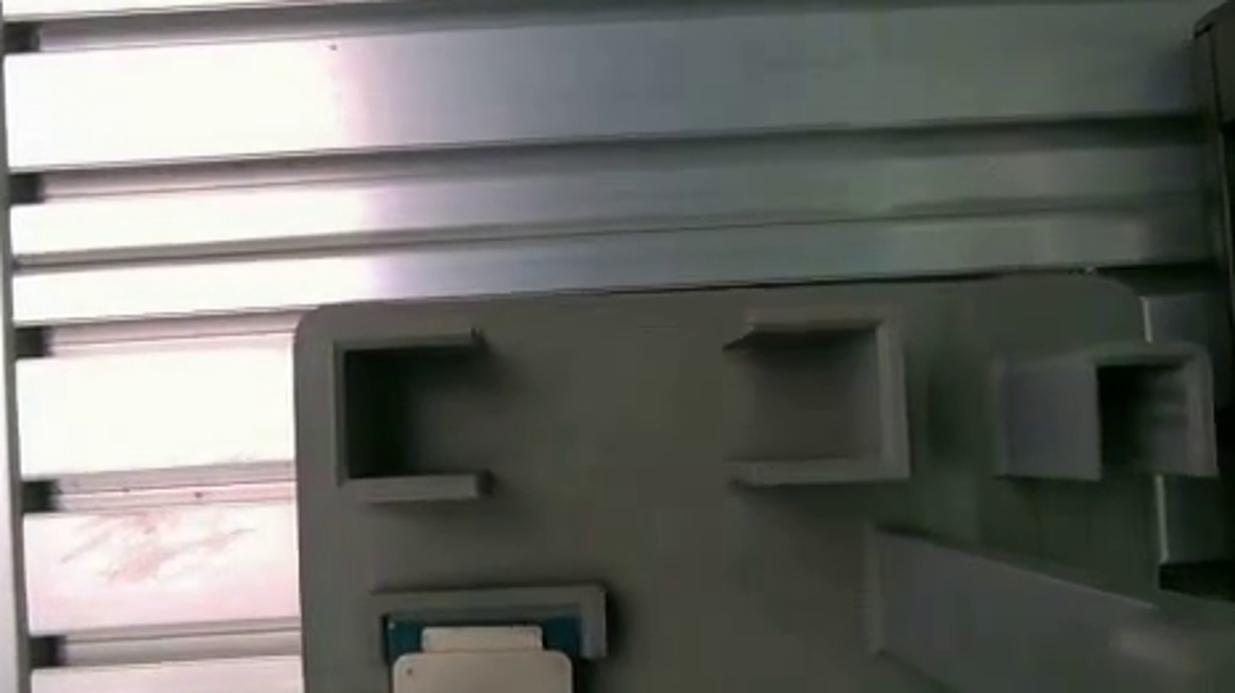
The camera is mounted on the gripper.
the grey holder block at column 1072, row 413 - width ... 4.7 cm
the grey holder block at column 1072, row 413 depth from viewpoint ... 23.4 cm
